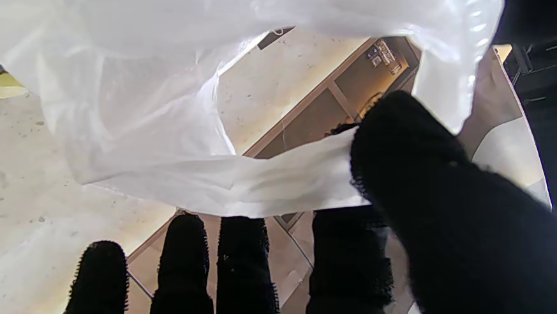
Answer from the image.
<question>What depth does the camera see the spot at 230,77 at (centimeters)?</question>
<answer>63.9 centimetres</answer>
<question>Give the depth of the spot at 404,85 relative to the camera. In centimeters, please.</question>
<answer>100.2 centimetres</answer>
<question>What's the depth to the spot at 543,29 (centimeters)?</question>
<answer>34.2 centimetres</answer>
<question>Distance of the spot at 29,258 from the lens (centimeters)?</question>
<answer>42.3 centimetres</answer>
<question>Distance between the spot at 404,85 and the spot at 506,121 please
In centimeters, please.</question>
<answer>48.0 centimetres</answer>
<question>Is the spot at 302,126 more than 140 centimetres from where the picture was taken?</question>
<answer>no</answer>
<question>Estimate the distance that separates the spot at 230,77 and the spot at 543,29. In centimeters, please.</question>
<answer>44.8 centimetres</answer>
